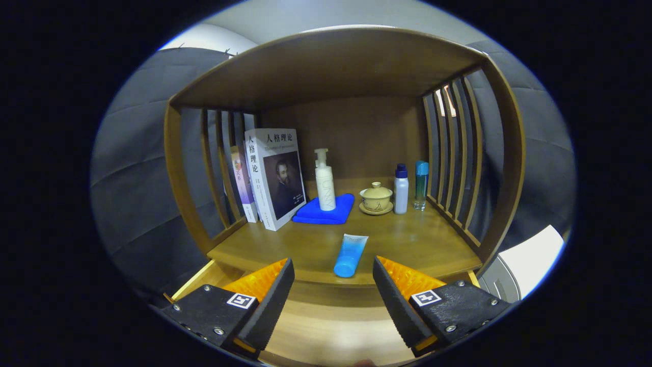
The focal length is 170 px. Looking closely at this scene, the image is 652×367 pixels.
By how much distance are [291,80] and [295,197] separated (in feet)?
1.073

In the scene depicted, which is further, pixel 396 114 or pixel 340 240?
pixel 396 114

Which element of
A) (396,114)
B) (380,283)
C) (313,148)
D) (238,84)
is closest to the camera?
(380,283)

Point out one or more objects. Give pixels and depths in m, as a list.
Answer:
- large book [275, 176]: 0.364 m
- thin book [243, 183]: 0.376 m
- blue tube [350, 255]: 0.225 m
- wooden cabinet [336, 66]: 0.211 m
- blue cloth [324, 216]: 0.380 m
- lidded cup [376, 198]: 0.364 m

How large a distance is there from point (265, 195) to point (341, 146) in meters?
0.267

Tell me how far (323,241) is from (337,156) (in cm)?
28.7

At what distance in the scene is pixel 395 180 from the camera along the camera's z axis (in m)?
0.363

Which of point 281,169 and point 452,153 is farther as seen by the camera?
point 281,169

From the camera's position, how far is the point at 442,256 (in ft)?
0.671

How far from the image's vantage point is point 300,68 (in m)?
0.204

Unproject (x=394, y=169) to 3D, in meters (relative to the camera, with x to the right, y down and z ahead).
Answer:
(0.188, -0.069, 0.458)

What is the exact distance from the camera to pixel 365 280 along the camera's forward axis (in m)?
0.196

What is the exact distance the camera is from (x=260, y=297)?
0.077m

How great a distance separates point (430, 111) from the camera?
347mm

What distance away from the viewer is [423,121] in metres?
0.386

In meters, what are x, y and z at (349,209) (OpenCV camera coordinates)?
(0.049, 0.056, 0.423)

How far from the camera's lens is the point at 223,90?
214 mm

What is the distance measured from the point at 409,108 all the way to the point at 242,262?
58.8cm
